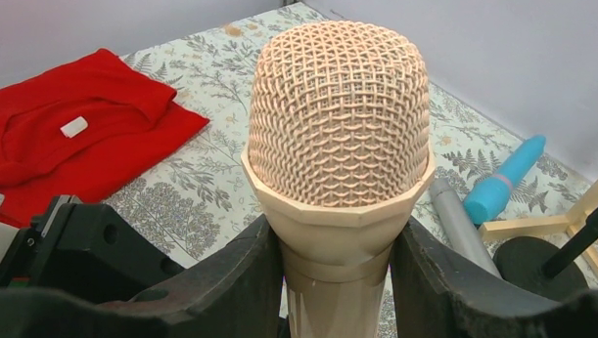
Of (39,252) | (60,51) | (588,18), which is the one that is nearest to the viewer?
(39,252)

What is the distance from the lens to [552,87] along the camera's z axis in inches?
23.34

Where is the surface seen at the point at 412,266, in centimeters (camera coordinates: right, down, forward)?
(2.9, 2.5, 10.5)

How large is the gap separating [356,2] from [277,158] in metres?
0.75

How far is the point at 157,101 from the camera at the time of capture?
0.54 meters

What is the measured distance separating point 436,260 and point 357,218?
0.02 m

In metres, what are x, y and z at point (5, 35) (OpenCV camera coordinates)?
(-0.362, -0.166, 0.555)

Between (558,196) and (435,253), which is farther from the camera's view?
(558,196)

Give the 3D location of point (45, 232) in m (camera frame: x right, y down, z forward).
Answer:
(-0.091, 0.023, 0.161)

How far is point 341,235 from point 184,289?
3.7 cm

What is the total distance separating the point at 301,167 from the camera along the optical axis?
0.307 feet

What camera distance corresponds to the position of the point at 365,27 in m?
0.10

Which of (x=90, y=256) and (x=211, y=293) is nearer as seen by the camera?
(x=211, y=293)

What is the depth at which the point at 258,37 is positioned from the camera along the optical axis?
729 millimetres

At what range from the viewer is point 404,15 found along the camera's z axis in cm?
71.5

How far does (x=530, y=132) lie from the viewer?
64.8 centimetres

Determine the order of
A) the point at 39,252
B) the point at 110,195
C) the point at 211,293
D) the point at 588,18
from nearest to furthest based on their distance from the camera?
1. the point at 211,293
2. the point at 39,252
3. the point at 110,195
4. the point at 588,18

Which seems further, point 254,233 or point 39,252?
point 39,252

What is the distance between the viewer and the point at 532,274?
44.4 centimetres

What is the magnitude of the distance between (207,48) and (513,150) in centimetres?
50.3

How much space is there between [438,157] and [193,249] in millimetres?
350

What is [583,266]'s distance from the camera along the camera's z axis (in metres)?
0.48

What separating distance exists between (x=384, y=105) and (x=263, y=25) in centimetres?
71.8
